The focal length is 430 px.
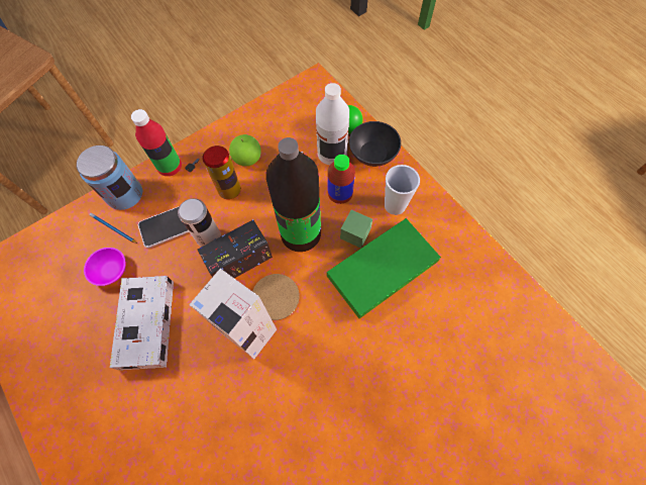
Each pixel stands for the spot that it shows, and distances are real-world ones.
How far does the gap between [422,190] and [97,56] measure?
1846 millimetres

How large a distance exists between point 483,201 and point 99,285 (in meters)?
1.39

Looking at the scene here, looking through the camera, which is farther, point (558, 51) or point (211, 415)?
point (558, 51)

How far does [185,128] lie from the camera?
72.80 inches

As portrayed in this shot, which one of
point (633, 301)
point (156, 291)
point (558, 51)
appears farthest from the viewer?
point (558, 51)

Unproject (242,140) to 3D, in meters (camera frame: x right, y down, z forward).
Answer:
(-0.176, -0.223, 0.938)

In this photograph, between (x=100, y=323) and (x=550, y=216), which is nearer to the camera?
(x=100, y=323)

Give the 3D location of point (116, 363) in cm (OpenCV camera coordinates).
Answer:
(-37.7, 22.1, 78.0)

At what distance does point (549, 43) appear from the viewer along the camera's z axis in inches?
79.47

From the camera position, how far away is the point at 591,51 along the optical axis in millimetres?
1997

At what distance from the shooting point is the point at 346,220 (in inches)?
34.57

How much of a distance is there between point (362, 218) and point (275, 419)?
1.379 ft

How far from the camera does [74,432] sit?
770 millimetres

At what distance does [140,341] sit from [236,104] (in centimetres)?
136.1

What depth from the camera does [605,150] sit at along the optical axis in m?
1.77

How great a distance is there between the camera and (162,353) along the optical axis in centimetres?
79.6

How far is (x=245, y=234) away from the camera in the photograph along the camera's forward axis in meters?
0.84
